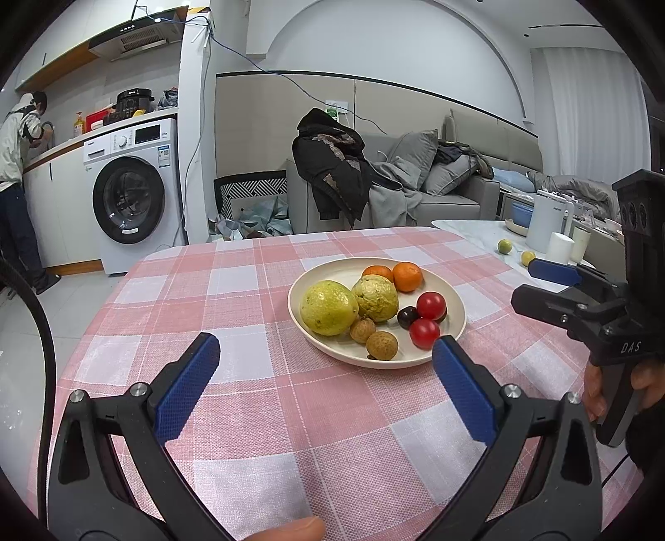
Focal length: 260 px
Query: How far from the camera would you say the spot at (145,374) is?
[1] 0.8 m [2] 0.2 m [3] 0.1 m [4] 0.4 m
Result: 2
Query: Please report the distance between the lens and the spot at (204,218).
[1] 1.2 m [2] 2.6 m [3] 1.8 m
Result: 1
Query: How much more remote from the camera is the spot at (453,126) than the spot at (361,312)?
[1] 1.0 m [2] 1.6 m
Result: 2
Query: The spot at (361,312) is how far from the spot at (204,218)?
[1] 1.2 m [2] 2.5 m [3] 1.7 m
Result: 1
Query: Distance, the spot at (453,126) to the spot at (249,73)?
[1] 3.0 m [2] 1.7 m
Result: 2
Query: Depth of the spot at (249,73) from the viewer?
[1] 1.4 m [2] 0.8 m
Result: 1
